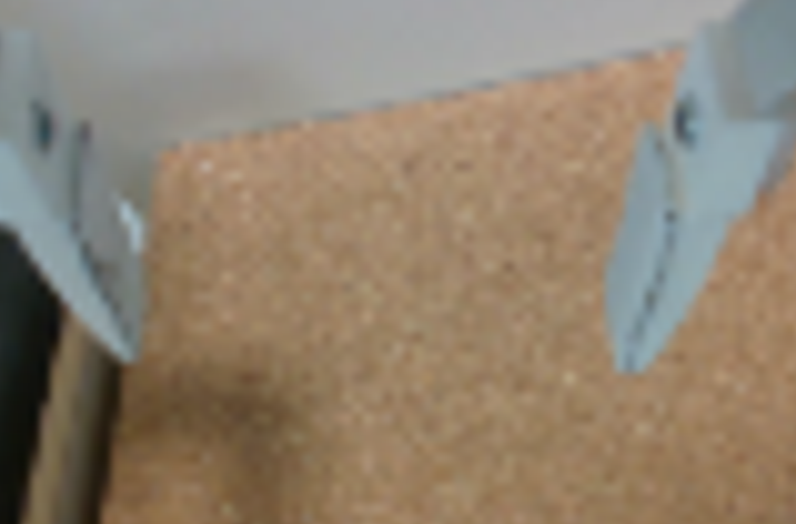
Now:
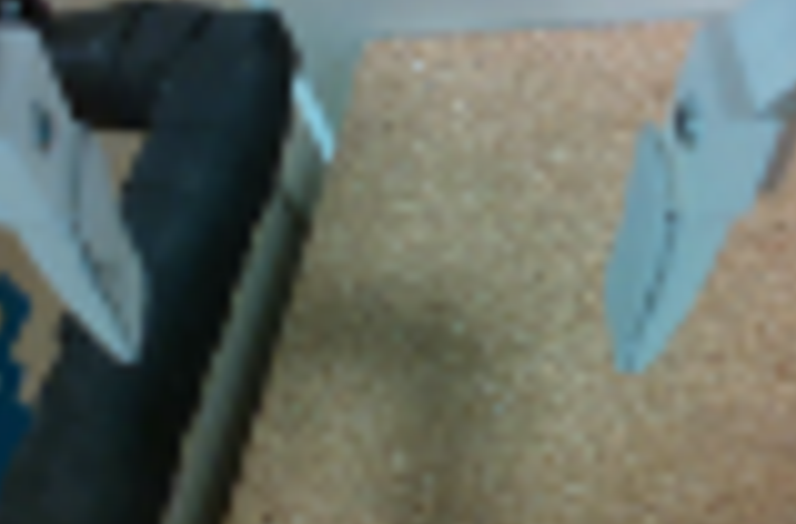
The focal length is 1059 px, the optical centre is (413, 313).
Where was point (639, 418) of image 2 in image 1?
[418, 443]
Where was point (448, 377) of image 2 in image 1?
[262, 436]
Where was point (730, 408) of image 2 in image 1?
[486, 422]
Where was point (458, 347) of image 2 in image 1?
[268, 409]
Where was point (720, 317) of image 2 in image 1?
[472, 349]
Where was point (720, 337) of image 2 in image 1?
[473, 366]
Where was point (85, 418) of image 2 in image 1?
out of view
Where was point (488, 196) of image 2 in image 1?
[278, 274]
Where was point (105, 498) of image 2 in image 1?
out of view
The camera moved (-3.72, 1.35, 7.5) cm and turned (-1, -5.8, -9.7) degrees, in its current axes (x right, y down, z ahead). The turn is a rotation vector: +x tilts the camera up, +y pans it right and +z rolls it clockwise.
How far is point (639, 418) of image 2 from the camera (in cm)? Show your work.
Match in image 1: (418, 443)
Lens distortion: small
Without the rotation = (418, 443) rotated by (1, 5.8, 9.7) degrees = (504, 433)
Disparity in x = 504 − 639 = -135 px
Pixels from centre = 504 − 413 = 91 px
Depth = (focal length × move right − pixels from centre × move ahead) / disparity = (1059 × (-3.72) − 91 × 7.5) / (-135) = (-3939.48 − 682.5) / (-135) = -4621.98 / (-135) = 34.2 cm
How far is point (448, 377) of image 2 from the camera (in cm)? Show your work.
Match in image 1: (262, 436)
Lens distortion: small
Without the rotation = (262, 436) rotated by (1, 5.8, 9.7) degrees = (353, 398)
Disparity in x = 353 − 448 = -95 px
Pixels from centre = 353 − 413 = -60 px
Depth = (focal length × move right − pixels from centre × move ahead) / disparity = (1059 × (-3.72) − (-60) × 7.5) / (-95) = (-3939.48 − (-450)) / (-95) = -3489.48 / (-95) = 36.7 cm
